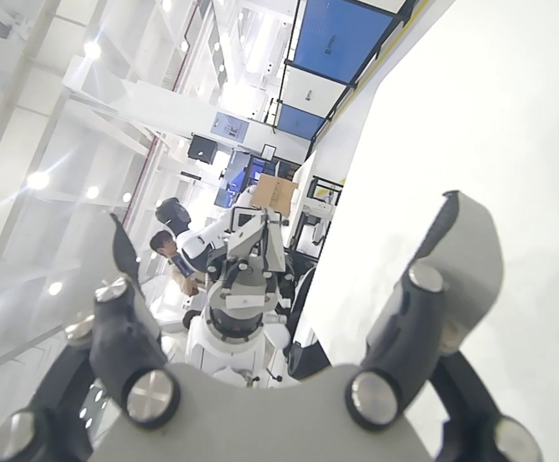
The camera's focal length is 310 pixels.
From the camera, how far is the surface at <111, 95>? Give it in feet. 14.2
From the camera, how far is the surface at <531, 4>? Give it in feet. 0.8
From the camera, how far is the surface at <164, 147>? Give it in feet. 19.3
